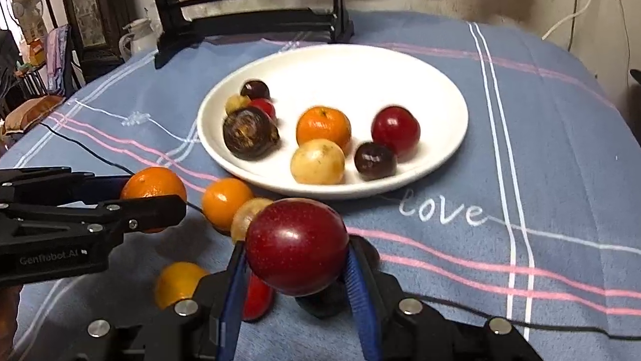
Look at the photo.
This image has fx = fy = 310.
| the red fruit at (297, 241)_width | 4 cm |
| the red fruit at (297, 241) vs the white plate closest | The red fruit |
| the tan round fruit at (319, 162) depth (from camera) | 20 cm |
